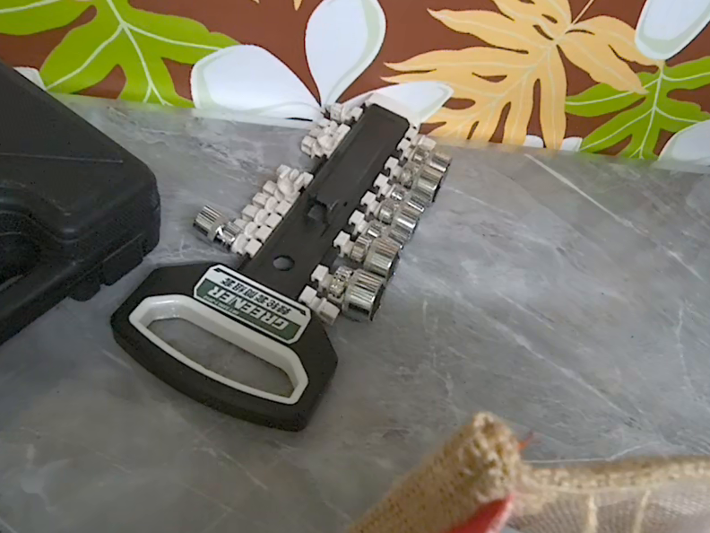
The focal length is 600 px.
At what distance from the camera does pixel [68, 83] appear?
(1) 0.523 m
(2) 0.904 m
1
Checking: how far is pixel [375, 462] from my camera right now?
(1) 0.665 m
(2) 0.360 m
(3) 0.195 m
2
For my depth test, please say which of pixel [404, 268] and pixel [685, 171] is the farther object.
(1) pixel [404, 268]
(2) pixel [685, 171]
2
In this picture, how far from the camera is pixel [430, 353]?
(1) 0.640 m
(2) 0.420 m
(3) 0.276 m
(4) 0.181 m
2
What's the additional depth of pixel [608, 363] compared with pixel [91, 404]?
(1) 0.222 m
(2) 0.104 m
2
